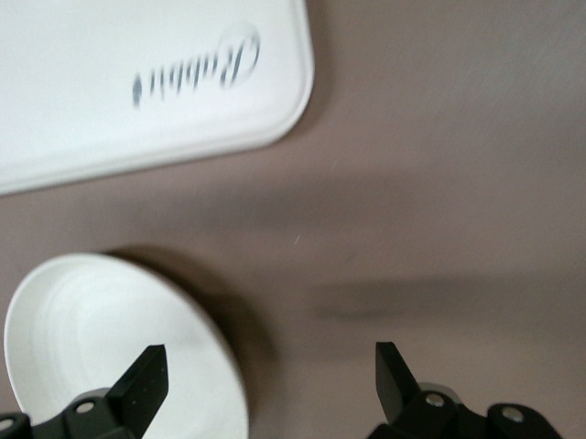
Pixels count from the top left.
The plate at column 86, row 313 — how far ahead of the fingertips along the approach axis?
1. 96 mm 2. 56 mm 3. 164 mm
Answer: 1
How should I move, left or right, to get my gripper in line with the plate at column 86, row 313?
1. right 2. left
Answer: 2
